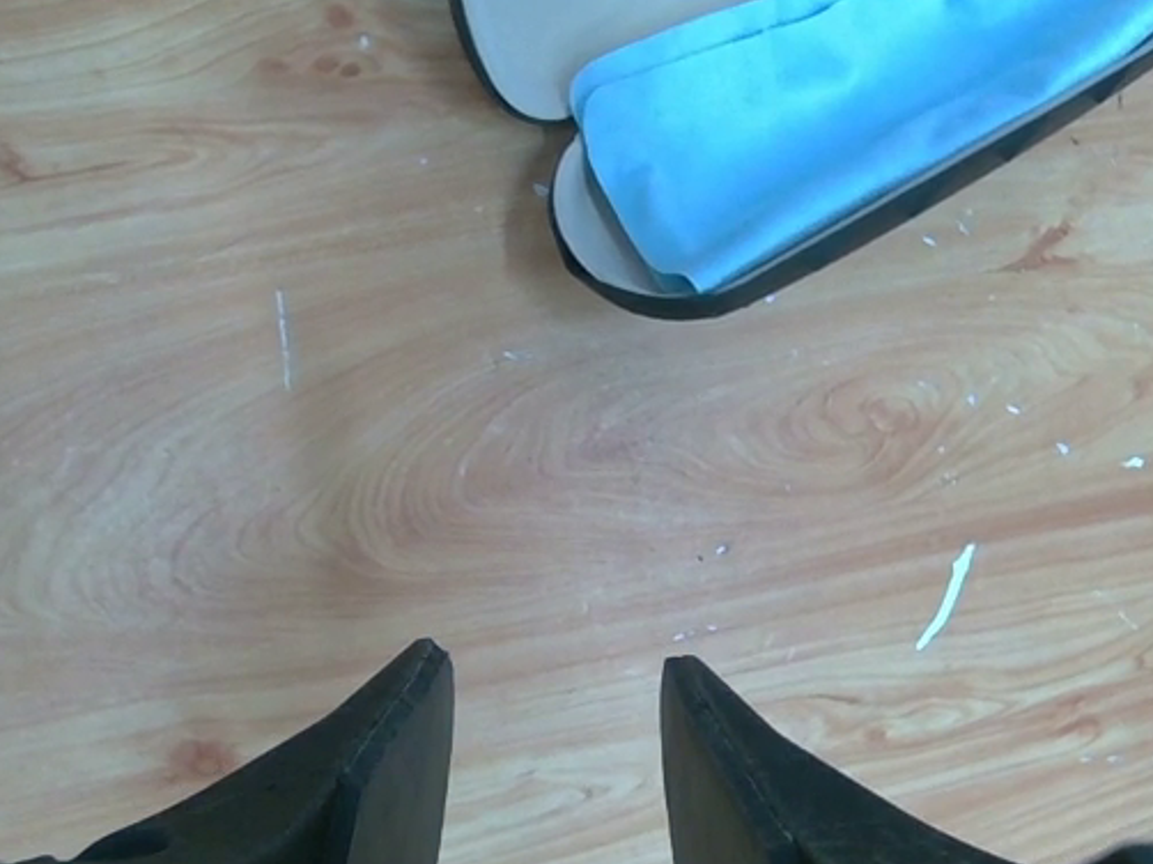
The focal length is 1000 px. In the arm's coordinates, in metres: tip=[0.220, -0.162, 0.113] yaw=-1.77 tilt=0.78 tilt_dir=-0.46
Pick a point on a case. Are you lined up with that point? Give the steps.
Case: pixel (527, 35)
Where the gripper would land if lowered vertically: (454, 567)
Offset right in the image ~ 0.015 m
Offset up in the image ~ 0.123 m
Image right, in the arm's axes = (cos(yaw), sin(yaw)) = (cos(-1.77), sin(-1.77)) = (-0.198, -0.980)
Image up, in the arm's axes = (-sin(yaw), cos(yaw)) = (0.980, -0.198)
Move = offset right * image right + offset up * image up = 0.015 * (-0.198, -0.980) + 0.123 * (0.980, -0.198) = (0.118, -0.039) m
Goal = tip + move = (0.220, -0.162) + (0.118, -0.039) = (0.338, -0.201) m
Length of the move = sqrt(0.118**2 + (-0.039)**2) = 0.124 m
Lined up (within 0.02 m)? 0.124 >= 0.02, so no
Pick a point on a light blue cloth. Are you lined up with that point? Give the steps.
Light blue cloth: pixel (763, 116)
Where the gripper would land if lowered vertically: (454, 567)
Offset right in the image ~ 0.070 m
Offset up in the image ~ 0.109 m
Image right, in the arm's axes = (cos(yaw), sin(yaw)) = (cos(-1.77), sin(-1.77)) = (-0.198, -0.980)
Image up, in the arm's axes = (-sin(yaw), cos(yaw)) = (0.980, -0.198)
Move = offset right * image right + offset up * image up = 0.070 * (-0.198, -0.980) + 0.109 * (0.980, -0.198) = (0.093, -0.090) m
Goal = tip + move = (0.220, -0.162) + (0.093, -0.090) = (0.313, -0.252) m
Length of the move = sqrt(0.093**2 + (-0.090)**2) = 0.129 m
Lined up (within 0.02 m)? 0.129 >= 0.02, so no
